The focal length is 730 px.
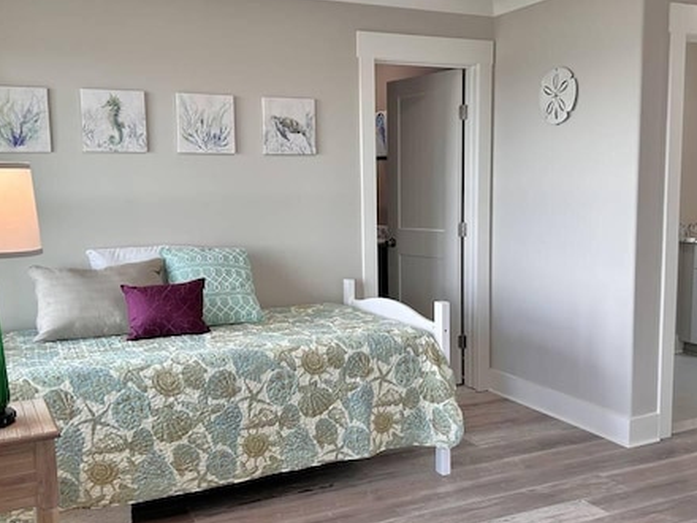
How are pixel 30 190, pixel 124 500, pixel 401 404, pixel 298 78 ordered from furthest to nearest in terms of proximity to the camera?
pixel 298 78
pixel 401 404
pixel 124 500
pixel 30 190

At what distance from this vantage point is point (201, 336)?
327cm

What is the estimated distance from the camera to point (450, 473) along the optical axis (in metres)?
3.43

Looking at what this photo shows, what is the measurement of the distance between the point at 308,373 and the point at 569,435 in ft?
5.37

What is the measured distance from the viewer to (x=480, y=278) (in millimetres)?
4647

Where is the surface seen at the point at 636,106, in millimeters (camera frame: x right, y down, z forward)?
(1399, -750, 3578)

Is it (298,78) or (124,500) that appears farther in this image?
(298,78)

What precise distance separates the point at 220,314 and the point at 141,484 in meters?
0.97

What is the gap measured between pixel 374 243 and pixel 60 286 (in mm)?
1818

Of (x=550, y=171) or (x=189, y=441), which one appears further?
(x=550, y=171)

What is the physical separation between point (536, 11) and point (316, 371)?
98.2 inches

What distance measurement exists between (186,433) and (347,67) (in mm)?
2298

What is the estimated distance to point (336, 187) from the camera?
167 inches

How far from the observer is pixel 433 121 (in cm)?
484

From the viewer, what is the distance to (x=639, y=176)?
142 inches

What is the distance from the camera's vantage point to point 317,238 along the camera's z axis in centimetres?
422

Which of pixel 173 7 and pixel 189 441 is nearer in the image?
pixel 189 441

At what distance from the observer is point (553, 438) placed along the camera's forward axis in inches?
152

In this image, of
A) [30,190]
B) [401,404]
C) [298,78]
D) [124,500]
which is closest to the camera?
[30,190]

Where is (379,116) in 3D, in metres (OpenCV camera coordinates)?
(0.25, -1.18, 6.02)

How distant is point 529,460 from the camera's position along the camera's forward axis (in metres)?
3.57

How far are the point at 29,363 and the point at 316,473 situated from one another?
140 centimetres

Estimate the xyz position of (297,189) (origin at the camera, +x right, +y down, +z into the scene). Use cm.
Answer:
(-29, -41, 414)
